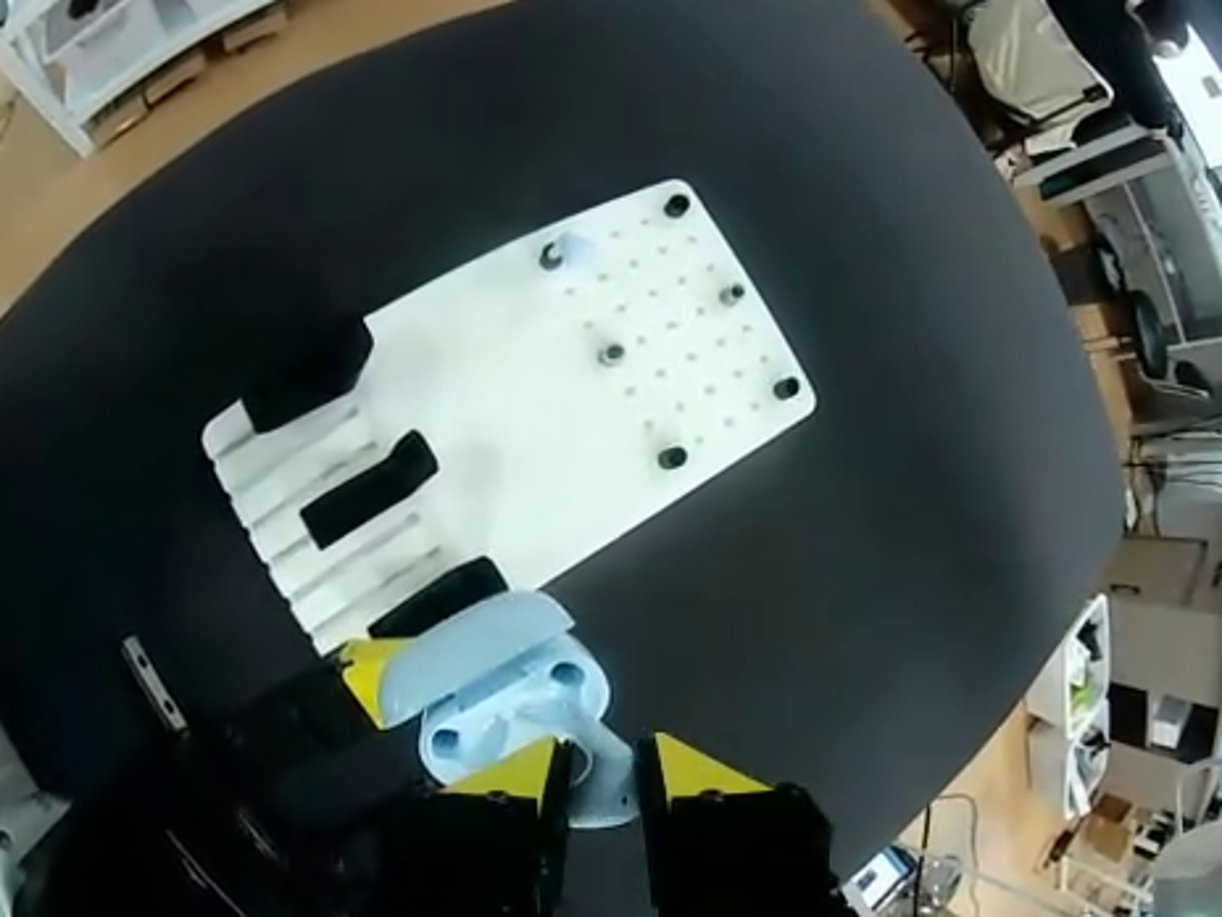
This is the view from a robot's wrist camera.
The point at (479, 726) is fifteen centimetres above the tabletop.
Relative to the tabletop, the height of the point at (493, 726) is fifteen centimetres.
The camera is twenty-seven centimetres above the tabletop.
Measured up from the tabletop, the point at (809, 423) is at zero centimetres.
